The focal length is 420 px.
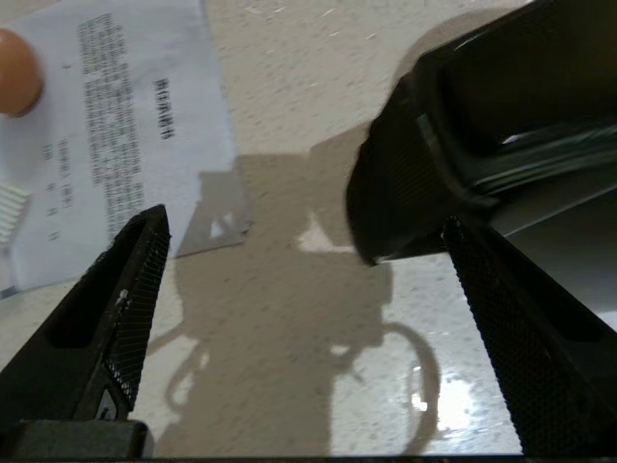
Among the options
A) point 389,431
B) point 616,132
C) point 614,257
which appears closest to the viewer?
point 616,132

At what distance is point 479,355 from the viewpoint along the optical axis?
245mm

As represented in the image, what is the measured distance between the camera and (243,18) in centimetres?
29.7

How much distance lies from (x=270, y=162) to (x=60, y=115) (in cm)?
16.4

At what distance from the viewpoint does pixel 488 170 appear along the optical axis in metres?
0.081

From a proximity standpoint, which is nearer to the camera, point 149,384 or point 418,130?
point 418,130

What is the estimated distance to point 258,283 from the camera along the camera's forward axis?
0.856ft

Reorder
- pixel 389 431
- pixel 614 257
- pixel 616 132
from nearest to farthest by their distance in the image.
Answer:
pixel 616 132 → pixel 614 257 → pixel 389 431

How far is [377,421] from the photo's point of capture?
0.242m

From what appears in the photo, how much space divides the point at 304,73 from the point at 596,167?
230 millimetres

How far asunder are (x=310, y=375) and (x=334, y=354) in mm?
19

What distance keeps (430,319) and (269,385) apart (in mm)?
104

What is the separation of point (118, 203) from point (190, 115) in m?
0.079

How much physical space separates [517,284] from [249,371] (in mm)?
192

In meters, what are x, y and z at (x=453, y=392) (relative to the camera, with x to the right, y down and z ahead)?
(0.081, 0.091, 0.242)

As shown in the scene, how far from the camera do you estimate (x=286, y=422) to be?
24.5 centimetres

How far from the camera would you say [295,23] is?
11.52 inches

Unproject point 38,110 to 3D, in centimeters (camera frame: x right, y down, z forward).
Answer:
(-20.4, -9.1, 29.3)

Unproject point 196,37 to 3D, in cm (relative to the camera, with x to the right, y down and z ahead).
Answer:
(-8.2, -14.1, 29.4)

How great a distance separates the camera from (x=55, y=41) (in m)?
0.302

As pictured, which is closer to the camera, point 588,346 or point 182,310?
point 588,346

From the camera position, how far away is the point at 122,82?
0.291m

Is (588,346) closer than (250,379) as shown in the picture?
Yes
